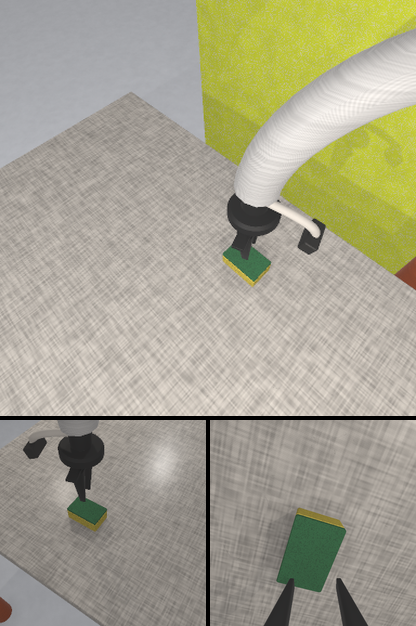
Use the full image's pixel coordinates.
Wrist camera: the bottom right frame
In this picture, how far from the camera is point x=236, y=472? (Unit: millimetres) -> 178 millimetres
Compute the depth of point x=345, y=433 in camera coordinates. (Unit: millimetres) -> 169 millimetres
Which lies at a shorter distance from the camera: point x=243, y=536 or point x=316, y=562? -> point x=316, y=562
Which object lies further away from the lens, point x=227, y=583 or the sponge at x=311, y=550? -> point x=227, y=583
